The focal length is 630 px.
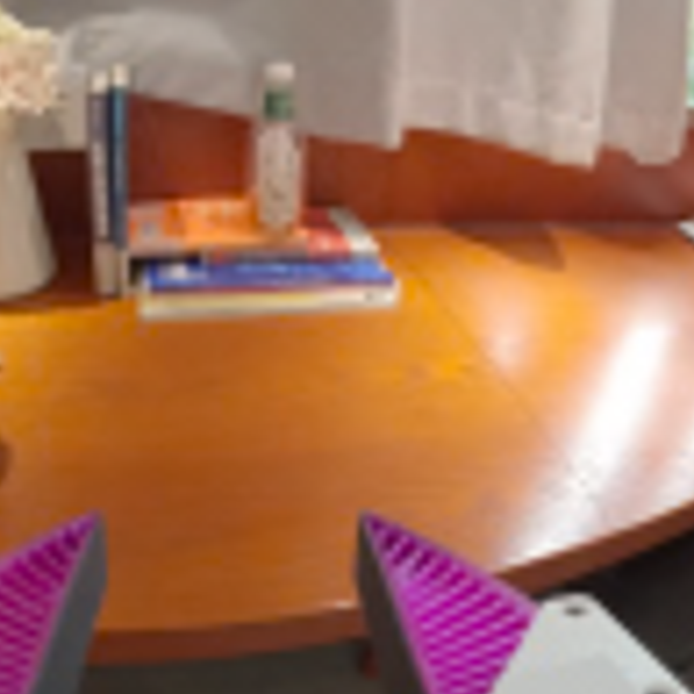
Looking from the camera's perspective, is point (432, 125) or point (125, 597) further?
point (432, 125)

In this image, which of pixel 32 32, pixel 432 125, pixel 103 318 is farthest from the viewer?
pixel 432 125

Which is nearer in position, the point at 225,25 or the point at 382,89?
the point at 382,89

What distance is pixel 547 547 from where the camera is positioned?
0.444m

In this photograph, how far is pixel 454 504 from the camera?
47.7 cm

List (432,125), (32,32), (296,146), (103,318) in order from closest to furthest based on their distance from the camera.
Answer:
(32,32) < (103,318) < (296,146) < (432,125)

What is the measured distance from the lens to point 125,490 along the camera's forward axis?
44.4 cm

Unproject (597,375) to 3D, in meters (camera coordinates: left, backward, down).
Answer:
(-0.276, -0.646, 0.036)

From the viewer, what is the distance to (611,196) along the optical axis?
1.026 m

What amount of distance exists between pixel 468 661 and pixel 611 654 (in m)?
0.026

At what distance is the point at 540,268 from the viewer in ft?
2.821

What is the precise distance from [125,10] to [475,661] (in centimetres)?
79.5

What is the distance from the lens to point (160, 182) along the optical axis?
0.787m

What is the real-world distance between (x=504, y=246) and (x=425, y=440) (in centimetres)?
46.9

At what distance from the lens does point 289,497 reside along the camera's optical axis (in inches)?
18.26

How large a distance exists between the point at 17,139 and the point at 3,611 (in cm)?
63.8

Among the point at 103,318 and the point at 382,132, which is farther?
the point at 382,132

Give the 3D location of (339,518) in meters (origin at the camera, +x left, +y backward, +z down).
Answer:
(0.002, -0.452, 0.127)

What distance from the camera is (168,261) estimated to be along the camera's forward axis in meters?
0.699

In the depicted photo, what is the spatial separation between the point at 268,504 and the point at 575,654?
0.381 m

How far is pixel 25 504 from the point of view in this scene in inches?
16.17

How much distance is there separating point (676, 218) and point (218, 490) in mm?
1053

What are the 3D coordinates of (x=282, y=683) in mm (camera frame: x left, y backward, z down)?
(91, -1068, 645)
